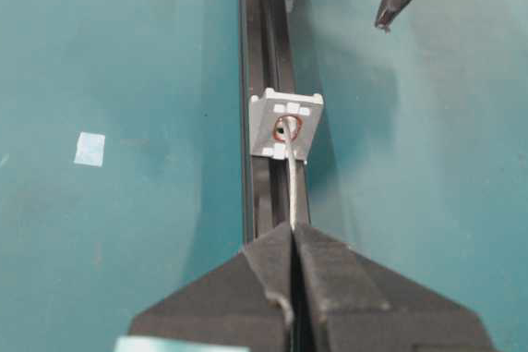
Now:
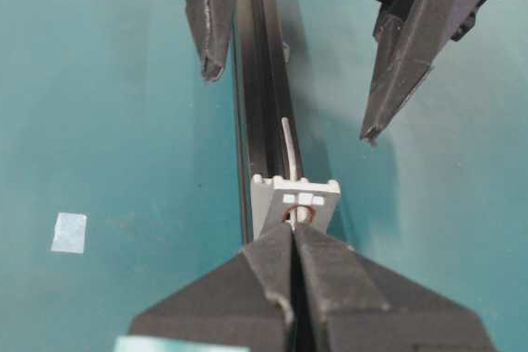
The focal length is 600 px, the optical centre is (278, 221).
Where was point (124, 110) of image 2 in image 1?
[139, 48]
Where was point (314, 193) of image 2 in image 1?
[300, 103]
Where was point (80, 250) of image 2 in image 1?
[99, 164]
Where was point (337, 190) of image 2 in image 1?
[320, 102]
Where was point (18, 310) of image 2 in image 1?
[45, 210]
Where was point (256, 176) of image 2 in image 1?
[253, 97]
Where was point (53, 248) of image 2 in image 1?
[75, 161]
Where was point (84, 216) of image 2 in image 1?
[102, 136]
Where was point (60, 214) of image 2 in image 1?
[82, 133]
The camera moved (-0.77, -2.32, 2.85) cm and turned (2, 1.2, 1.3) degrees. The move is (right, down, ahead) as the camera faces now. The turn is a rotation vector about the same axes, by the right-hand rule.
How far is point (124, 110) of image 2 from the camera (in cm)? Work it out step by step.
In image 1: (139, 48)
Lens distortion: small
Without the rotation = (139, 48) rotated by (-2, -1.2, -1.3) degrees = (123, 73)
Shift in y = 73 − 110 = -37 px
Pixels from centre = 73 − 221 = -148 px
Depth = (focal length × move down − pixels from centre × move ahead) / shift = (600 × (-2.32) − (-148) × 2.85) / (-37) = (-1392 − (-421.8)) / (-37) = -970.2 / (-37) = 26.2 cm
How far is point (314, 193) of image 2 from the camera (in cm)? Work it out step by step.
In image 1: (300, 103)
Lens distortion: small
Without the rotation = (300, 103) rotated by (-2, -1.2, -1.3) degrees = (285, 124)
Shift in y = 124 − 193 = -69 px
Pixels from centre = 124 − 221 = -97 px
Depth = (focal length × move down − pixels from centre × move ahead) / shift = (600 × (-2.32) − (-97) × 2.85) / (-69) = (-1392 − (-276.45)) / (-69) = -1115.55 / (-69) = 16.2 cm
